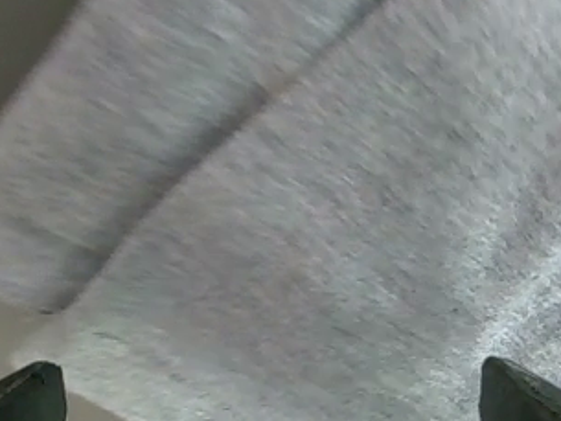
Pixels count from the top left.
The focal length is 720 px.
Query: Camera distance of the point at [243, 105]? Give it in mm. Just the number.
Result: 135
Query: Is the point at [74, 188] less than 360 mm out from the lens? Answer yes or no.
Result: yes
Query: Which lies at the greater depth: the point at [420, 83] or the point at [107, 337]?
Result: point at [107, 337]
Query: i need the depth for the point at [72, 48]
Give it in mm. Just the number.
Result: 133
Query: I need to know: is the point at [286, 280] over 250 mm from the camera? Answer yes or no.
Result: no
